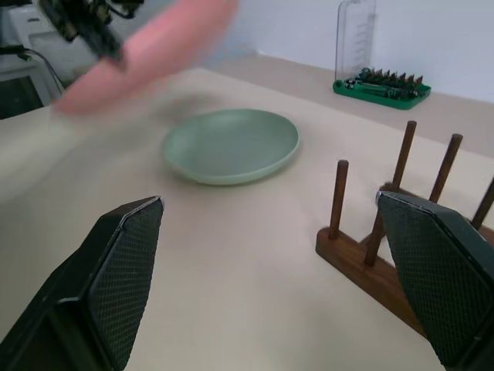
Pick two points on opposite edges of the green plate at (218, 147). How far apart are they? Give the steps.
Real span ~ 18.5 cm
Edge pixels: (161, 147), (299, 147)
Span in pixels = 299 - 161 = 138 px
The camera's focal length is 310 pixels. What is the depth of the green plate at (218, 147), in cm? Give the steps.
Distance from the camera = focal length * real span / span in pixels = 310 * 18.5 / 138 = 41.6 cm
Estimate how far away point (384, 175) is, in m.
0.363
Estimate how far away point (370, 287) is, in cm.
23.8
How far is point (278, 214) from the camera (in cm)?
32.2
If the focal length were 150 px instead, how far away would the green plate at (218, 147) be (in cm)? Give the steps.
Distance from the camera = focal length * real span / span in pixels = 150 * 18.5 / 138 = 20.1 cm
